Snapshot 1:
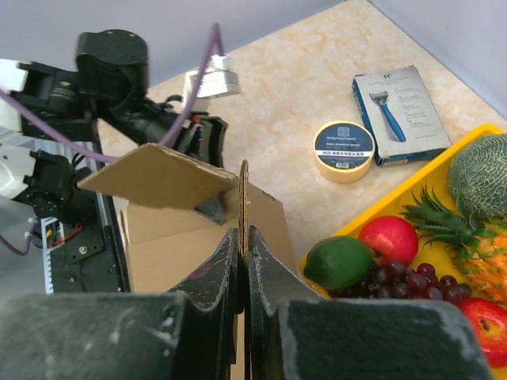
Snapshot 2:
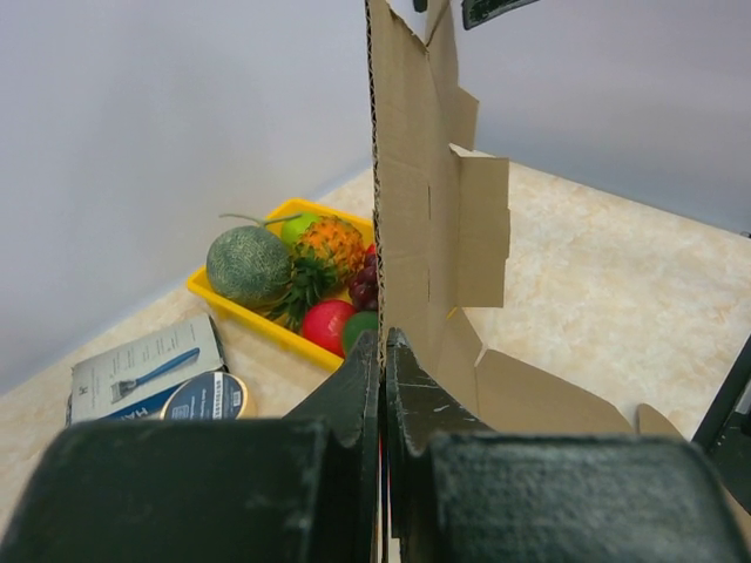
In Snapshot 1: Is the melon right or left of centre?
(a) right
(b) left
(a) right
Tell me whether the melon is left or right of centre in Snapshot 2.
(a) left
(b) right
(a) left
